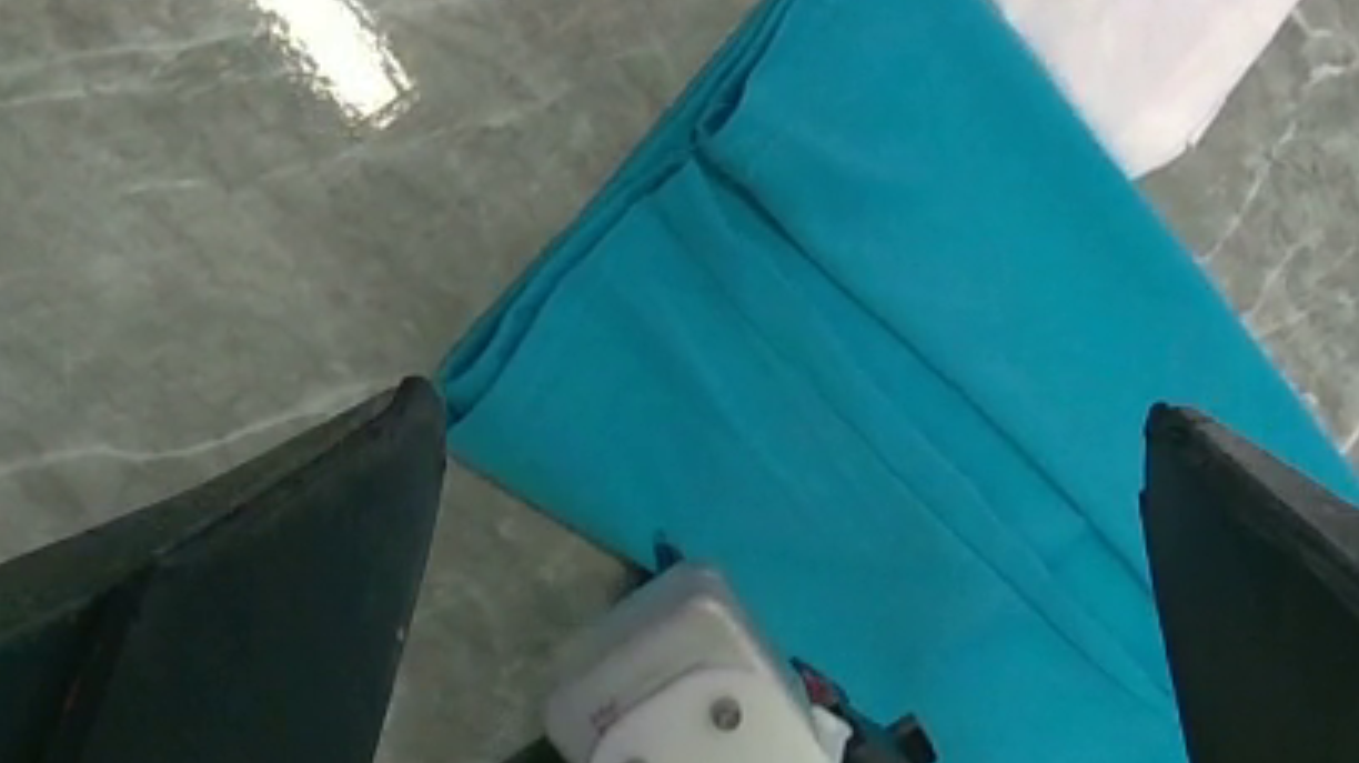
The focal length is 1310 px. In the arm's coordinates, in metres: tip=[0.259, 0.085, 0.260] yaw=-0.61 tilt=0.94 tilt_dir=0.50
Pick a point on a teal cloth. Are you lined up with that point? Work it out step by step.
Teal cloth: at (851, 348)
Where the gripper would land if it went straight down: (369, 275)
Gap right in the image ≈ 0.152 m
Gap up in the image ≈ -0.028 m
Image right, in the arm's axes = (cos(yaw), sin(yaw)) = (cos(-0.61), sin(-0.61)) = (0.820, -0.573)
Image up, in the arm's axes = (-sin(yaw), cos(yaw)) = (0.573, 0.820)
Move = gap right × image right + gap up × image up = 0.152 × (0.820, -0.573) + (-0.028) × (0.573, 0.820) = (0.109, -0.110) m
Goal = tip + move = (0.259, 0.085) + (0.109, -0.110) = (0.368, -0.025) m
Distance to move = √(0.109² + (-0.110)²) = 0.155 m
Lined up (within 0.02 m)? 0.155 ≥ 0.02, so no
